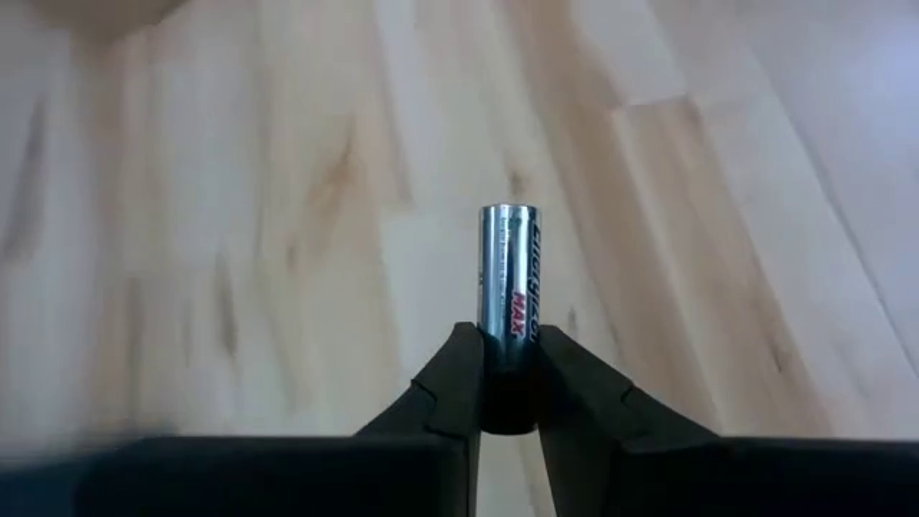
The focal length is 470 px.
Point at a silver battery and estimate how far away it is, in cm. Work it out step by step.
Position in the image: (509, 234)
Opposite edges: (507, 372), (510, 204)
Apparent size = √((510 - 507)² + (372 - 204)²) = 168 px
Real size ≈ 3.4 cm
Distance from the camera = focal length · real size / apparent size = 470 · 3.4 / 168 = 9.5 cm
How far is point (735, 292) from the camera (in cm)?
21.4
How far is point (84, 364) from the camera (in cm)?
21.9
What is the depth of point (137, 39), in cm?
27.3
